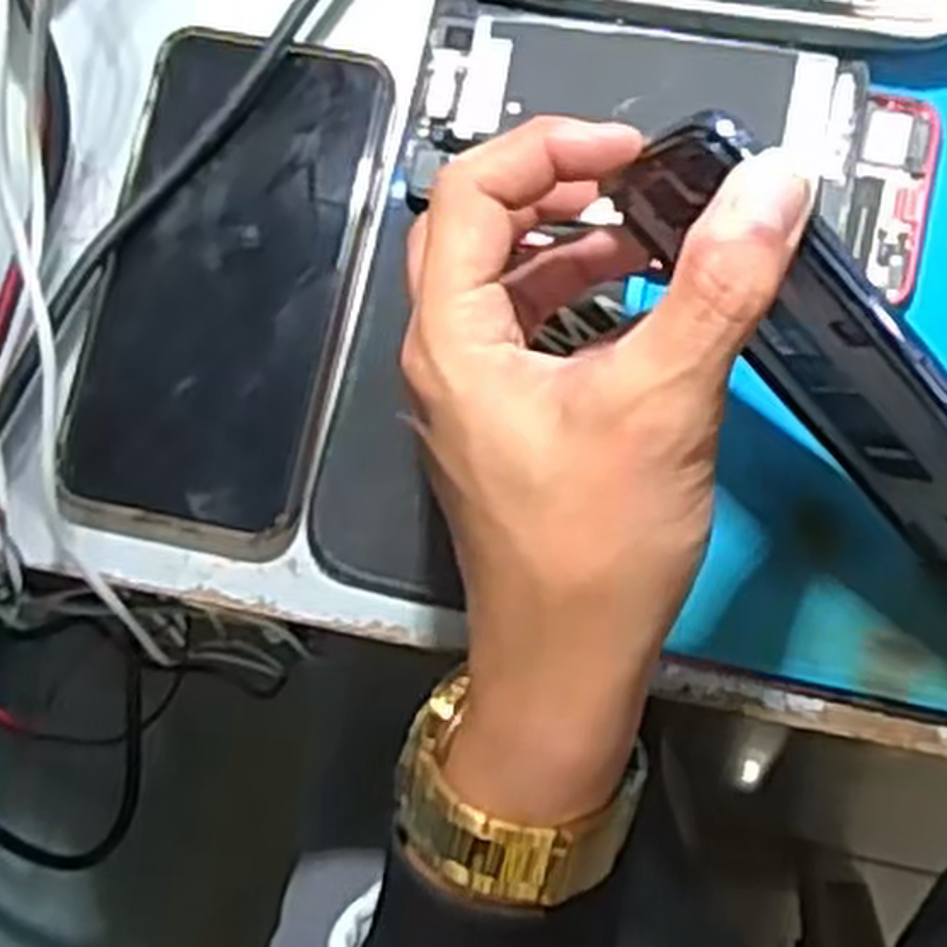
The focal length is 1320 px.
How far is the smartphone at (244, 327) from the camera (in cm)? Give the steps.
Opposite edges: (295, 46), (181, 545)
Physical span across the line of sight ≈ 16.1 cm
Apparent span = √((295 − 181)² + (545 − 46)²) = 512 px
Depth = focal length × physical span ÷ apparent span = 1320 × 16.1 ÷ 512 = 41.5 cm
